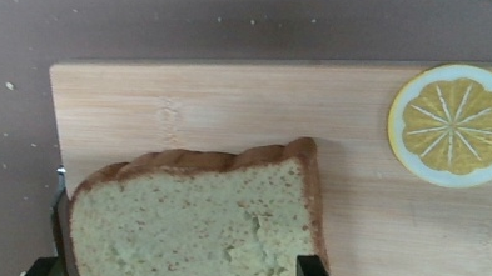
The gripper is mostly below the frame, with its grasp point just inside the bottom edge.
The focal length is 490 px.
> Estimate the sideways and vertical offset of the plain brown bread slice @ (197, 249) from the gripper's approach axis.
4 millimeters to the right; 34 millimeters down
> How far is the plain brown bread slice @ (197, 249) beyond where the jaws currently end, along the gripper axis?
About 90 millimeters
